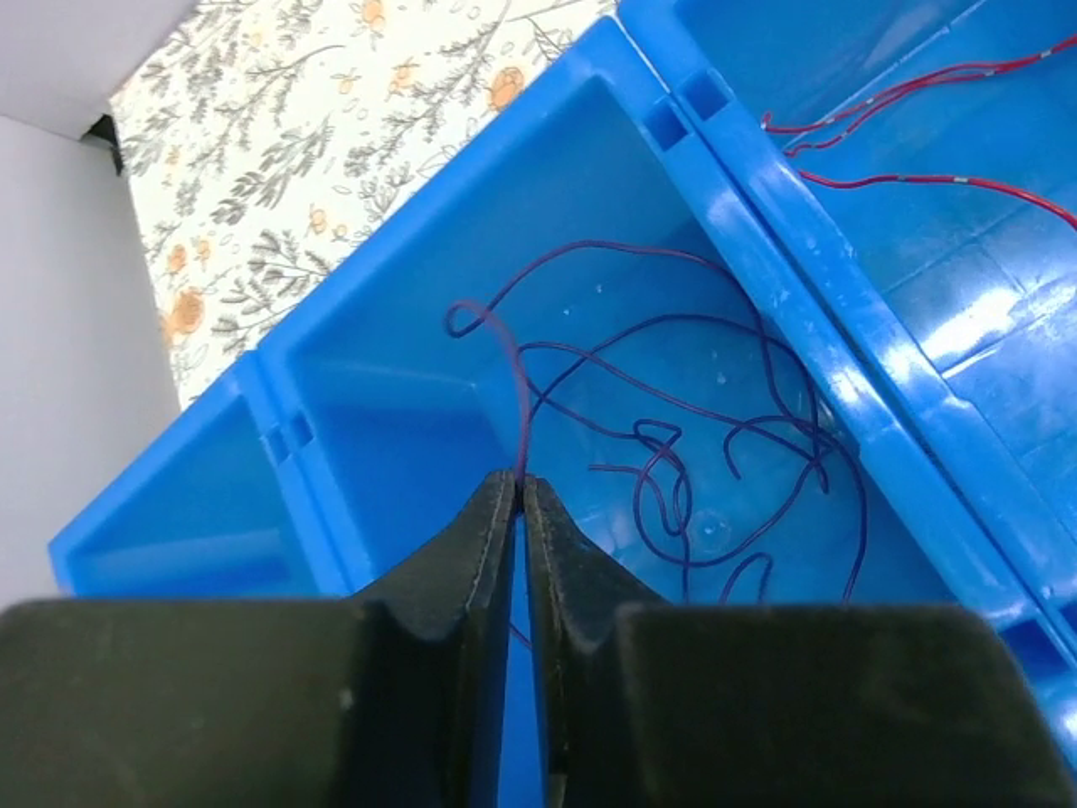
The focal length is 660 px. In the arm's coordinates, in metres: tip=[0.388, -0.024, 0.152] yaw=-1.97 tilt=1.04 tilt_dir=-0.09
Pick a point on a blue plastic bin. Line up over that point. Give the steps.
Blue plastic bin: at (948, 281)
Where the gripper would land: (672, 480)
Gap right in the picture ≈ 0.097 m
Gap up in the picture ≈ 0.069 m
Picture right, in the arm's axes = (cos(yaw), sin(yaw)) = (cos(-1.97), sin(-1.97)) = (-0.389, -0.921)
Picture up, in the arm's axes = (-sin(yaw), cos(yaw)) = (0.921, -0.389)
Move = gap right × picture right + gap up × picture up = 0.097 × (-0.389, -0.921) + 0.069 × (0.921, -0.389) = (0.026, -0.116) m
Goal = tip + move = (0.388, -0.024) + (0.026, -0.116) = (0.414, -0.140) m
Distance to move = √(0.026² + (-0.116)²) = 0.119 m
Lined up before moving (within 0.02 m)? 0.119 ≥ 0.02, so no
